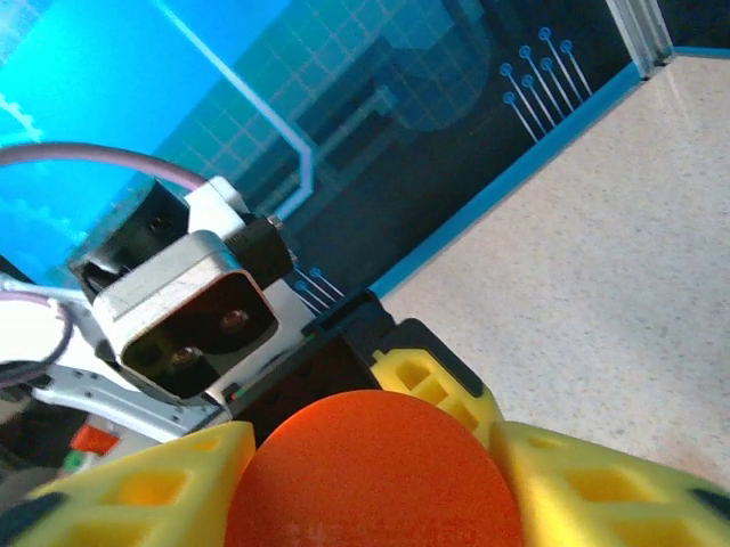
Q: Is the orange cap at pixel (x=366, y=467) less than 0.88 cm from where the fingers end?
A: No
